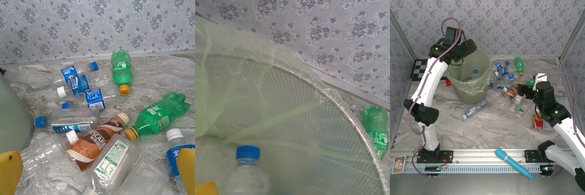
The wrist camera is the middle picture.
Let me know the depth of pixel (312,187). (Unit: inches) Its depth is about 10.3 inches.
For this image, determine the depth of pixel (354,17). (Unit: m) I'd estimate 0.404 meters.
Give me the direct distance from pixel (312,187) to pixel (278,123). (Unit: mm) Roughly 91 millimeters in a straight line.
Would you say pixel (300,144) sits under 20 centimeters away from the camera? No.
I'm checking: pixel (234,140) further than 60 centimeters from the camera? No.
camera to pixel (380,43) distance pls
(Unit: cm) It's 45.0 centimeters away.
